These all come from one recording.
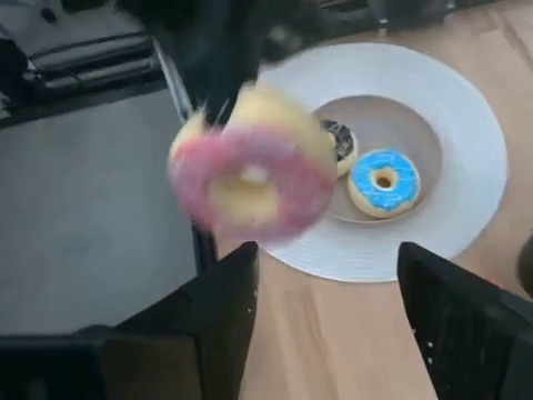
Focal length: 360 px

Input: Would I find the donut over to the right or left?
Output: Right
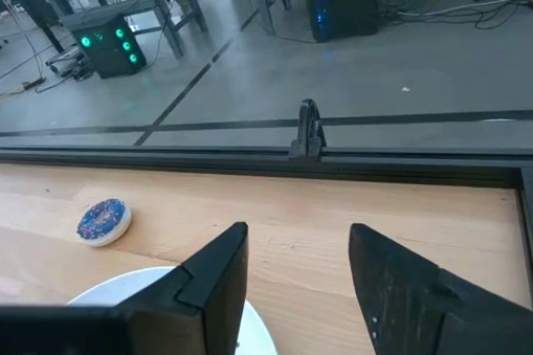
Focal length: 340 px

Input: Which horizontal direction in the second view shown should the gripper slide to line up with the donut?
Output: Left
